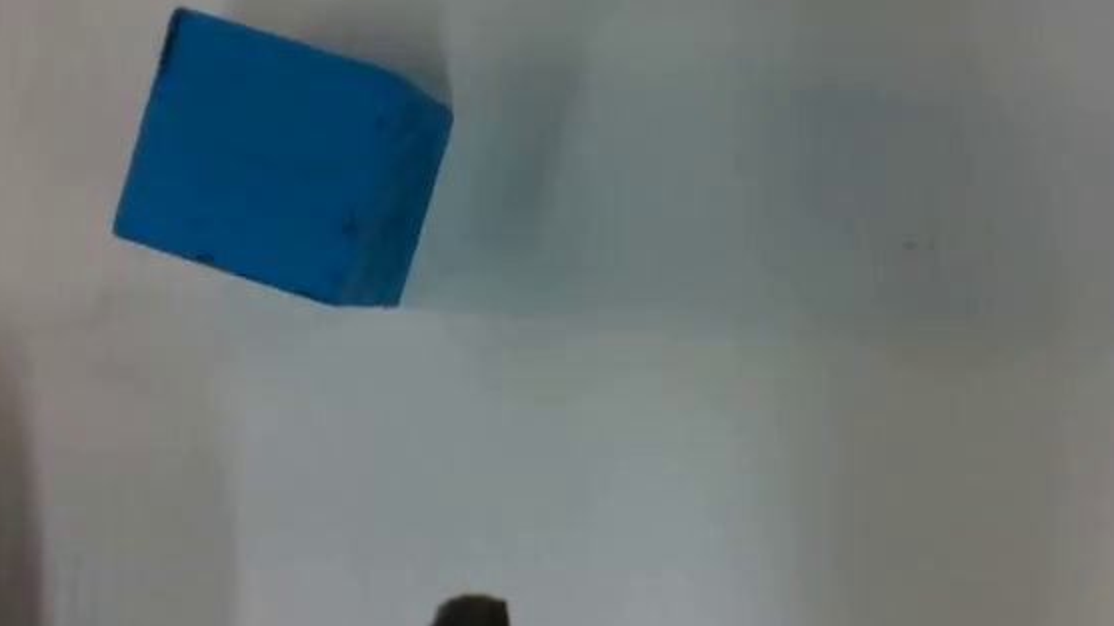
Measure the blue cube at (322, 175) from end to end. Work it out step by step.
Real size ≈ 6.3 cm
Opposite edges: (143, 121), (426, 207)
Apparent size = √((426 − 143)² + (207 − 121)²) = 296 px
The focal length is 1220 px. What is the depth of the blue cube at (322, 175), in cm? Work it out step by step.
Distance from the camera = focal length × real size ÷ apparent size = 1220 × 6.3 ÷ 296 = 26.0 cm
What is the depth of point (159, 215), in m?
0.244
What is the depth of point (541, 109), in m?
0.281
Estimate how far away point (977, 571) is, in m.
0.271
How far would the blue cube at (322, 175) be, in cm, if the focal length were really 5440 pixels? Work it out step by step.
Distance from the camera = focal length × real size ÷ apparent size = 5440 × 6.3 ÷ 296 = 115.8 cm
